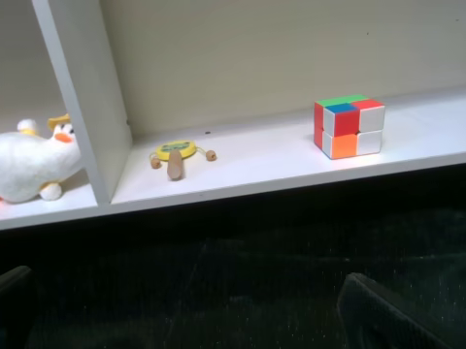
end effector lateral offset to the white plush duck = left 16.6 centimeters
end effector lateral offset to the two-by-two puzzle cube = right 15.0 centimeters
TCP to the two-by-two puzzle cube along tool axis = 22.7 centimeters
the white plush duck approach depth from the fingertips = 21.5 centimeters
